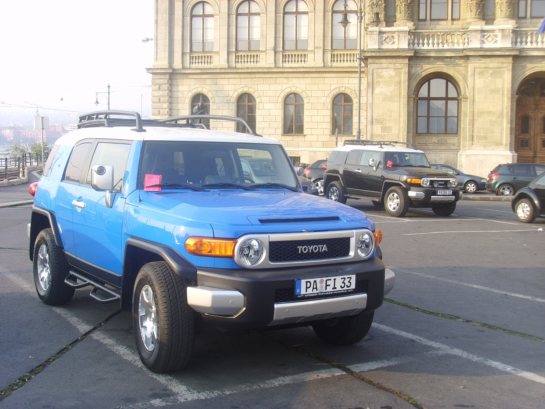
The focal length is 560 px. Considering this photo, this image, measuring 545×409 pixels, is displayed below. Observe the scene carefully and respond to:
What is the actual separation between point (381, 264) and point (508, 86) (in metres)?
28.7

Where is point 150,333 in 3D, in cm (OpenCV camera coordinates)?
(-93, 98, 430)

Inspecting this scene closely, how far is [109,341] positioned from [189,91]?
3375 centimetres

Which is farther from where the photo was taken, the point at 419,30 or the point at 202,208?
the point at 419,30

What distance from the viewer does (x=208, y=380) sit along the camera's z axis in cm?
412

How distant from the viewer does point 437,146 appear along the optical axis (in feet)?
107

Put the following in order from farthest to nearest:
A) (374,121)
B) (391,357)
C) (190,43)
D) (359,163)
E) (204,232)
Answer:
(190,43) > (374,121) > (359,163) > (391,357) > (204,232)

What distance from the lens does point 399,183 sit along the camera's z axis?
1527cm

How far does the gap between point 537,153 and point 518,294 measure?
28461 millimetres

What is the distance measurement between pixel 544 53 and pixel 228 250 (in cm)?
3092

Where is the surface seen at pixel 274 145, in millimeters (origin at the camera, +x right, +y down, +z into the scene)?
(16, -604, 5801)

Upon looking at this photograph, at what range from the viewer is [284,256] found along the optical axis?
404 cm

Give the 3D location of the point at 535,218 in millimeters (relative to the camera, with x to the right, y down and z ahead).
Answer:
(6869, 378, 14750)

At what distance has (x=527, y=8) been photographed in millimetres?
31969

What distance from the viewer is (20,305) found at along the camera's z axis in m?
6.23

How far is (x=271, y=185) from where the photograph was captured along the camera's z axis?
5.40 meters

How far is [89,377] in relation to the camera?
4.18 m

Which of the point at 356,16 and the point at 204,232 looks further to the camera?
the point at 356,16

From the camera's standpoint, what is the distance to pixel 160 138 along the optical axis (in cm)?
511

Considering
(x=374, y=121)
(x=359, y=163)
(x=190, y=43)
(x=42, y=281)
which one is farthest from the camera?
(x=190, y=43)

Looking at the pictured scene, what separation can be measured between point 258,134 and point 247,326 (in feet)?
8.18

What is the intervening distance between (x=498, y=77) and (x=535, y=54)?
7.31ft

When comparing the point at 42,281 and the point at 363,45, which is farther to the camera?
the point at 363,45
